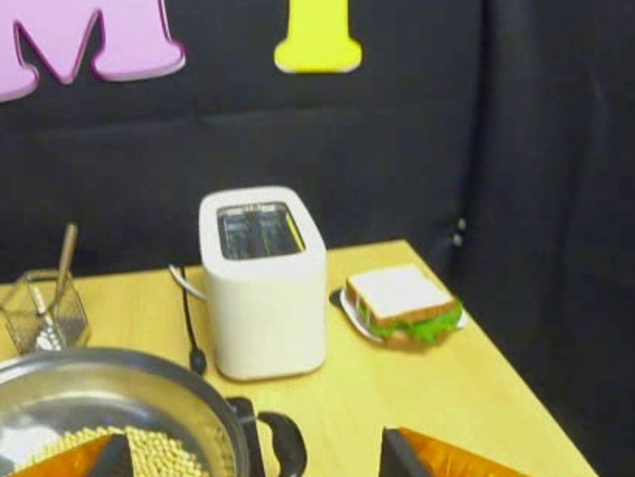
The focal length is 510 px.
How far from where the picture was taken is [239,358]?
0.508 metres

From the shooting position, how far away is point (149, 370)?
375 millimetres

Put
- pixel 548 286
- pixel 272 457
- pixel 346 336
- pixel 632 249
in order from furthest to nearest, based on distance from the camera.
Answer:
pixel 548 286, pixel 632 249, pixel 346 336, pixel 272 457

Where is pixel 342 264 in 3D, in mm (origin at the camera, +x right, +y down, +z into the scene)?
(39, 46, 767)

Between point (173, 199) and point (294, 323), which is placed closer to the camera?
point (294, 323)

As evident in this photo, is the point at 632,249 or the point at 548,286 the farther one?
the point at 548,286

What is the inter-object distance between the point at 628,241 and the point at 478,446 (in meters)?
0.573

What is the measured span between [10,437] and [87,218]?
0.564 m

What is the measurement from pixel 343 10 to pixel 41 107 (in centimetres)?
56.6

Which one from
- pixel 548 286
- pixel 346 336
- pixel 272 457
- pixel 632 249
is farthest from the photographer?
pixel 548 286

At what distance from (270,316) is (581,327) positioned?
715 mm

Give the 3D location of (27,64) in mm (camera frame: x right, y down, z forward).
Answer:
(-469, -327, 670)

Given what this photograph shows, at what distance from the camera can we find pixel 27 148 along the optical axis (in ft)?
2.404

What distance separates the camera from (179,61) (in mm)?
757

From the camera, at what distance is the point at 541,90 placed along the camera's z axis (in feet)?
2.799

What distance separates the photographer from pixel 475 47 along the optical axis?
36.43 inches

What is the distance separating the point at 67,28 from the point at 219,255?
0.536 m

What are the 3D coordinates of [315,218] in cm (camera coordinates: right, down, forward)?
(-0.2, -4.5, 97.6)

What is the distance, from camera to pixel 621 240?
30.86 inches

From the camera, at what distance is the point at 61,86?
708 millimetres

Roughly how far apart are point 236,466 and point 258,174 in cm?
68.0

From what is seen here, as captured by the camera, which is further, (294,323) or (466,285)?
(466,285)

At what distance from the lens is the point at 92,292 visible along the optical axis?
70.5 centimetres
